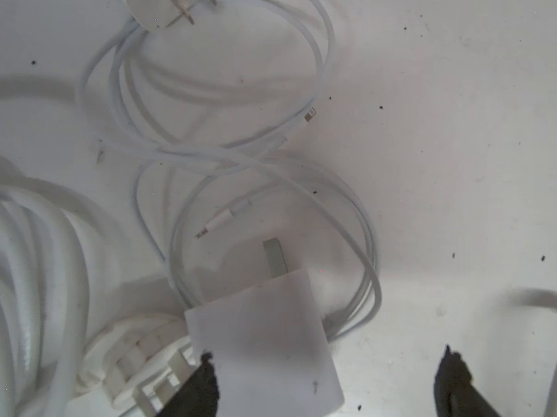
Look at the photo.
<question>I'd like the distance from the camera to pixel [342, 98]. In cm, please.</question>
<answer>15.2 centimetres</answer>
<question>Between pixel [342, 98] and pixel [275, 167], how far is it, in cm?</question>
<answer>4.7 centimetres</answer>
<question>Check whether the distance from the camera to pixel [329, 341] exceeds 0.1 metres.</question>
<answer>Yes</answer>
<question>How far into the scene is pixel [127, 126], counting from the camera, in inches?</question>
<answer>6.2 inches</answer>
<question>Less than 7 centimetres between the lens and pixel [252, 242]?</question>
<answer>No</answer>
